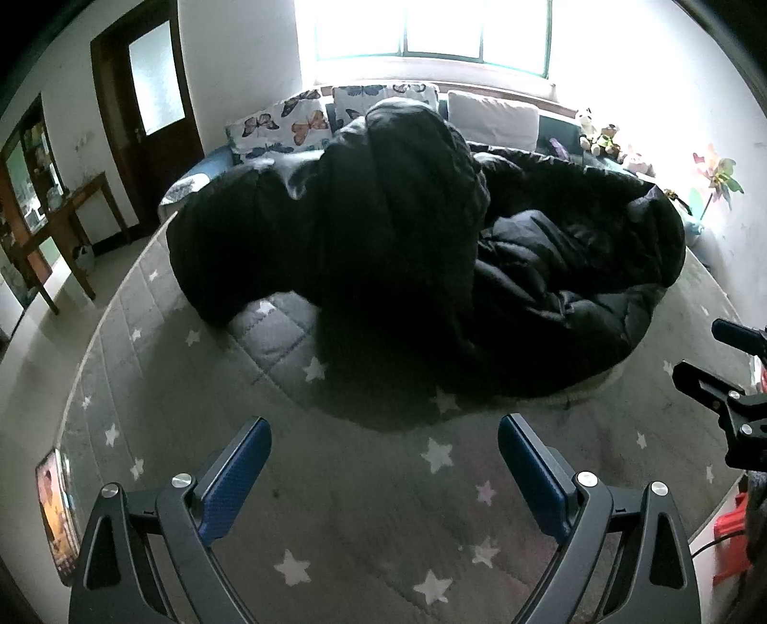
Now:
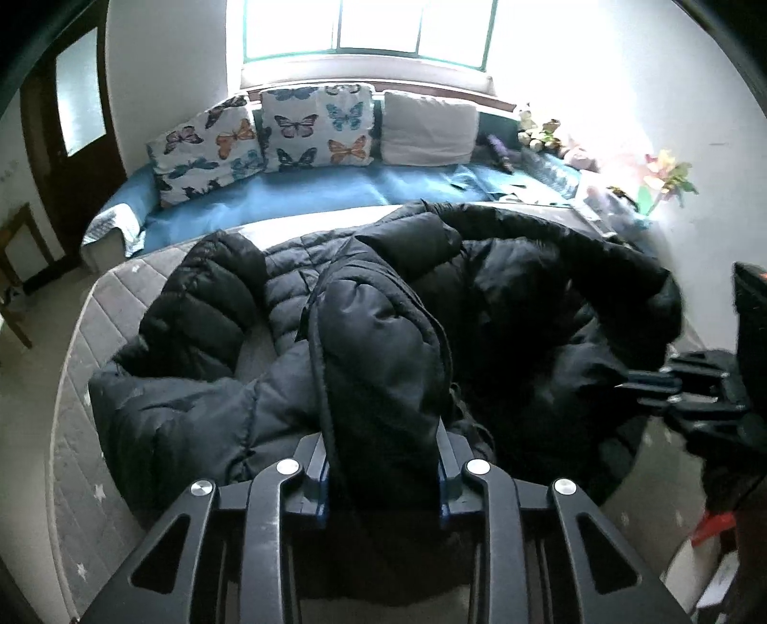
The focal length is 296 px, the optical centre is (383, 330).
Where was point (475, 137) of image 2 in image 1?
[536, 138]
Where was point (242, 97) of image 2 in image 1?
[316, 91]
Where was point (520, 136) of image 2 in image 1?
[582, 140]
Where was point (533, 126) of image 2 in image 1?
[593, 131]
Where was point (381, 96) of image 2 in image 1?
[446, 96]
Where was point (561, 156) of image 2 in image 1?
[620, 161]
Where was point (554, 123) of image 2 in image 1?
[612, 128]
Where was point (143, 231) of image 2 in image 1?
hidden
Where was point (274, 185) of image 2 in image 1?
hidden
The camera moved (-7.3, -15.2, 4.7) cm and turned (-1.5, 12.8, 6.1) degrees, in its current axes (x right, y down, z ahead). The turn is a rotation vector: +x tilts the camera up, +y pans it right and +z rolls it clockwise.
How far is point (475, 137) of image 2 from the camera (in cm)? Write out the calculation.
Same point in image 1: (536, 138)
Lens distortion: too large to triangulate
Estimated depth ≈ 171.3 cm
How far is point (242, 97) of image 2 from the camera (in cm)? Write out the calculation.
Same point in image 1: (316, 91)
Lens distortion: too large to triangulate
Estimated depth ≈ 121.2 cm
